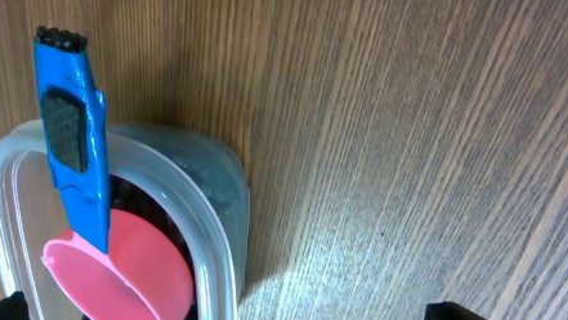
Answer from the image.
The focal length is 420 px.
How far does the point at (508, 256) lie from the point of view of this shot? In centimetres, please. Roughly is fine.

Depth: 18 centimetres.

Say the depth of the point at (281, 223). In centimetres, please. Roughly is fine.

About 21 centimetres from the camera.

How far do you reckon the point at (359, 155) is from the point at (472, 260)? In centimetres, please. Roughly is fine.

About 7 centimetres apart.

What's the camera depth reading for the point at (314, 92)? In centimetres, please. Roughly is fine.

That's 18 centimetres.

